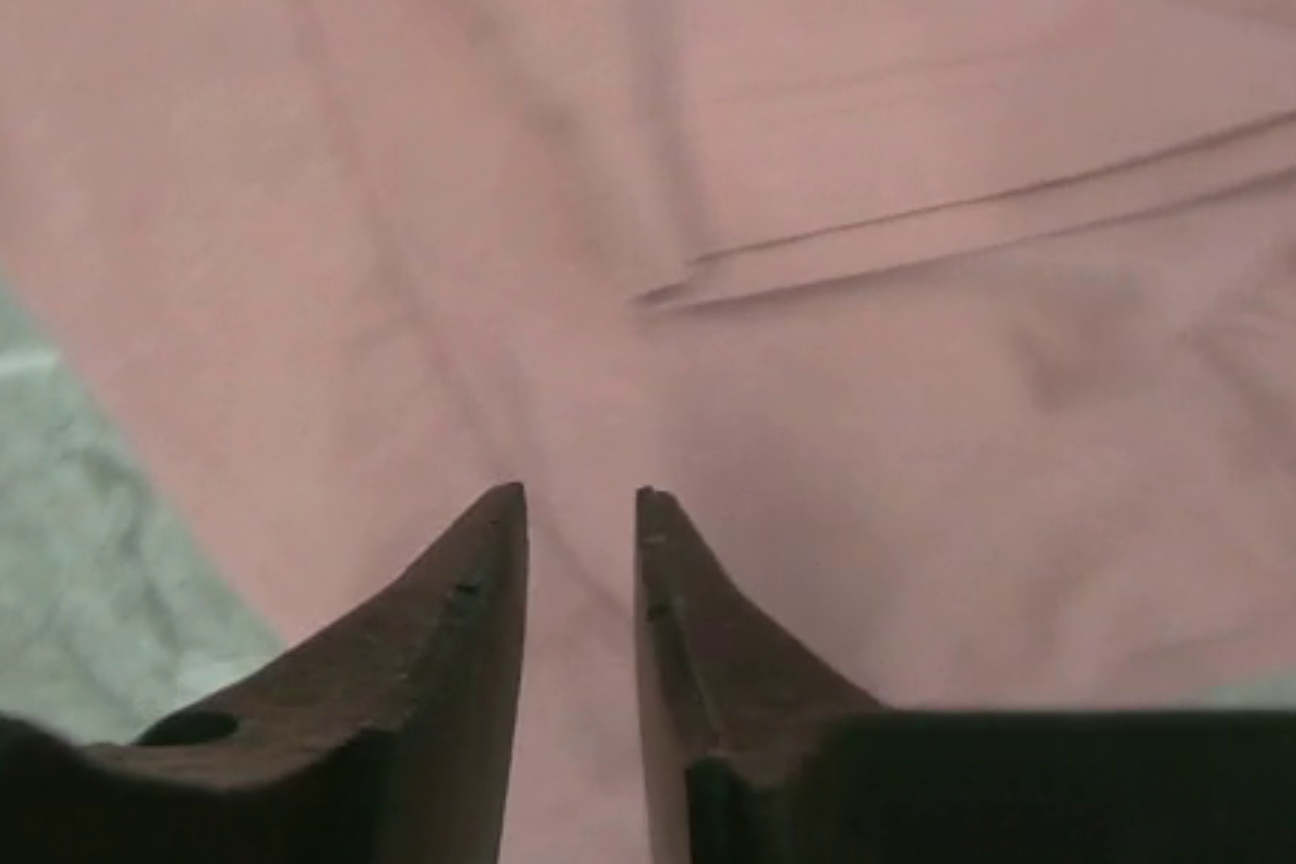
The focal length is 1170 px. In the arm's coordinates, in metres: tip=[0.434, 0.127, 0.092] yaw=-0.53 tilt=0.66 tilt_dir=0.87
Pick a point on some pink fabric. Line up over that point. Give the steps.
Pink fabric: at (460, 81)
Where the gripper would land: (544, 382)
Error right in the picture: about -0.014 m
Error up in the picture: about 0.056 m
Picture right, in the arm's axes = (cos(yaw), sin(yaw)) = (cos(-0.53), sin(-0.53)) = (0.863, -0.506)
Picture up, in the arm's axes = (-sin(yaw), cos(yaw)) = (0.506, 0.863)
Move = error right * picture right + error up * picture up = -0.014 * (0.863, -0.506) + 0.056 * (0.506, 0.863) = (0.016, 0.055) m
Target = tip + move = (0.434, 0.127) + (0.016, 0.055) = (0.450, 0.182) m
Length of the move = sqrt(0.016^2 + 0.055^2) = 0.057 m
Lined up already (within 0.02 m)? 0.057 >= 0.02, so no
